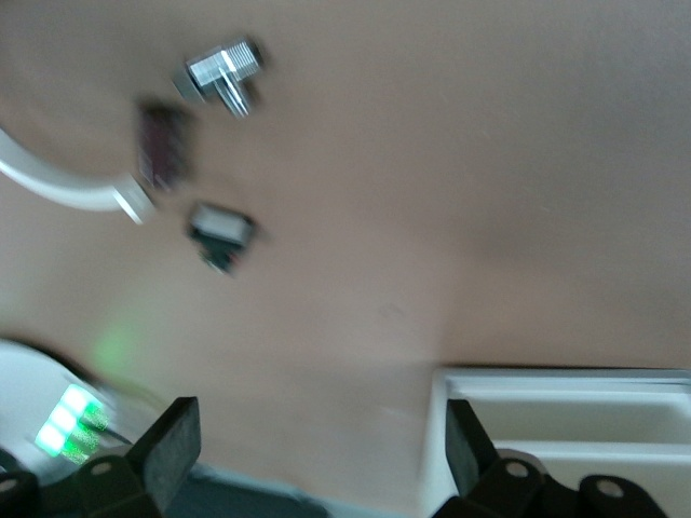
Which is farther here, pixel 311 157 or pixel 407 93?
pixel 311 157

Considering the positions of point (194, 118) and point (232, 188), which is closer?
point (194, 118)

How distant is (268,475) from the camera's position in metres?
0.720

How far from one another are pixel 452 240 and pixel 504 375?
195mm

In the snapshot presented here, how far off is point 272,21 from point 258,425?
528mm

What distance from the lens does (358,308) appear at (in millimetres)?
429

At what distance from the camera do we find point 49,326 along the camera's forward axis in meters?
0.490

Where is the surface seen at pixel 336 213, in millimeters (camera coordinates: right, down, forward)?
(-11, -43, 353)

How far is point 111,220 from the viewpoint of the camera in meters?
0.378

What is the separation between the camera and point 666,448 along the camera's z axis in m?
0.400

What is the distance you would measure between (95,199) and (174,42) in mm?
151

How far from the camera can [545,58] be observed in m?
0.263

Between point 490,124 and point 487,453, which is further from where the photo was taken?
point 490,124

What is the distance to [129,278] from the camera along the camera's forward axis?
1.400 ft

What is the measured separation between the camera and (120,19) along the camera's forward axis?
0.268m

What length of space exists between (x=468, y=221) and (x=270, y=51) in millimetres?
199

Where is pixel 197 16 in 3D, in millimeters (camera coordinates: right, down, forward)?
(-96, -157, 263)

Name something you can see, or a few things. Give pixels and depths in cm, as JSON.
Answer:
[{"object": "small black switch", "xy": [220, 232], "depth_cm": 34.6}, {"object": "metal fitting", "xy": [220, 77], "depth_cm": 26.8}, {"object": "dark block", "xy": [163, 145], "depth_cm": 29.8}]
